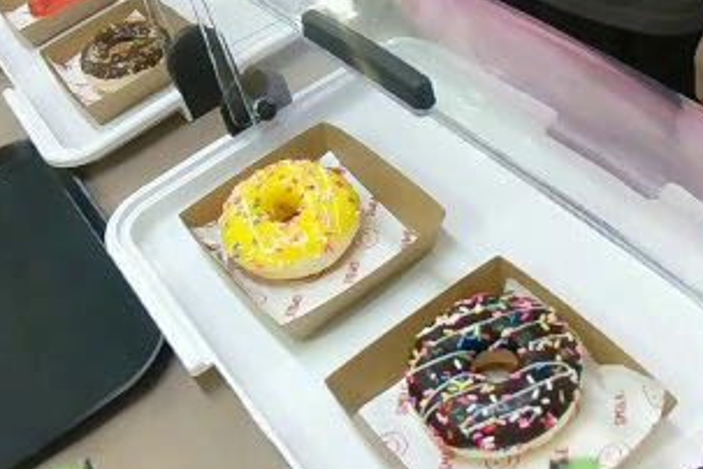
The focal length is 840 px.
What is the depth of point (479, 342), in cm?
43.1
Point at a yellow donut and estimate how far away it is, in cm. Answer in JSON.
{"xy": [293, 214], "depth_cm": 56.3}
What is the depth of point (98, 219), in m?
0.643
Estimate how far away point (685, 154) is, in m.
0.314
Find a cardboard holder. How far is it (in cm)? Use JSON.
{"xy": [411, 205], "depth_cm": 54.2}
